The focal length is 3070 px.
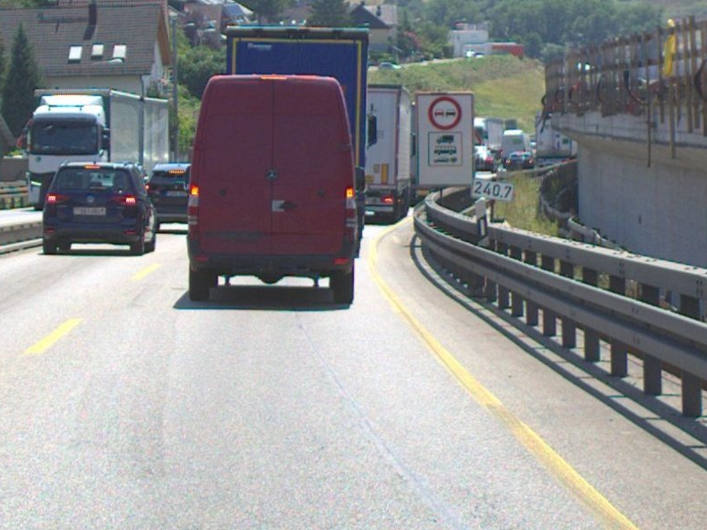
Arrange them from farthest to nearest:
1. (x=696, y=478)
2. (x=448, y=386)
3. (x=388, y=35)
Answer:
(x=388, y=35) > (x=448, y=386) > (x=696, y=478)

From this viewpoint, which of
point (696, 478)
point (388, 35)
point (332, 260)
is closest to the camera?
point (696, 478)

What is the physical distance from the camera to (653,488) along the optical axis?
15380 millimetres

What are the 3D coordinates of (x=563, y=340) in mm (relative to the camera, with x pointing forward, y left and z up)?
(29393, -1999, -715)

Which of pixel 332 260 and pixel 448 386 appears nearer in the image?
pixel 448 386

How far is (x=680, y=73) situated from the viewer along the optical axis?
200 feet

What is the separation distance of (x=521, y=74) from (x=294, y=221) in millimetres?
30991

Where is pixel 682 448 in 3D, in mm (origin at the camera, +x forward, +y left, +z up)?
(17855, -1898, -1054)

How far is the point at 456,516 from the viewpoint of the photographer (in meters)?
14.2

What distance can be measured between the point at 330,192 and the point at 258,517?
21.1m

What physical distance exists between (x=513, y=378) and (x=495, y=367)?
128 cm

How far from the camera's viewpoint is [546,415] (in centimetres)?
1991

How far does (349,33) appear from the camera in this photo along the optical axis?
55.2m

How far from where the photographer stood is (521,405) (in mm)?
20484

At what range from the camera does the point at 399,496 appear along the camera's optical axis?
14799 millimetres

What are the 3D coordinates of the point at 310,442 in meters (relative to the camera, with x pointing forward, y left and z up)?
(17.74, 0.25, -1.02)

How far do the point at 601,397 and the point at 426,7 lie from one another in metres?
44.0

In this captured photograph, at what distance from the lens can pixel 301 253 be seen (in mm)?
34769

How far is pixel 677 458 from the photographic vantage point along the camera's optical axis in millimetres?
17144

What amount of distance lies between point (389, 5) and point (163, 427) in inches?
1463

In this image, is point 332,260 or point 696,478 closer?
point 696,478

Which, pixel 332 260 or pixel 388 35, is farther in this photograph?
pixel 388 35

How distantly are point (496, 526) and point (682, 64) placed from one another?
47.4 metres
